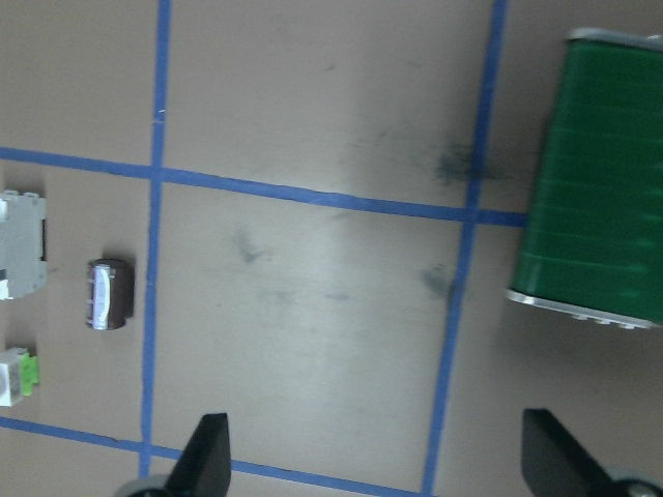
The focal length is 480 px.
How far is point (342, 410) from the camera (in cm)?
39.5
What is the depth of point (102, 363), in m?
0.413
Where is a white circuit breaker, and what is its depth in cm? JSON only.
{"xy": [24, 274], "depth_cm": 38.6}
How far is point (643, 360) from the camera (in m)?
0.364
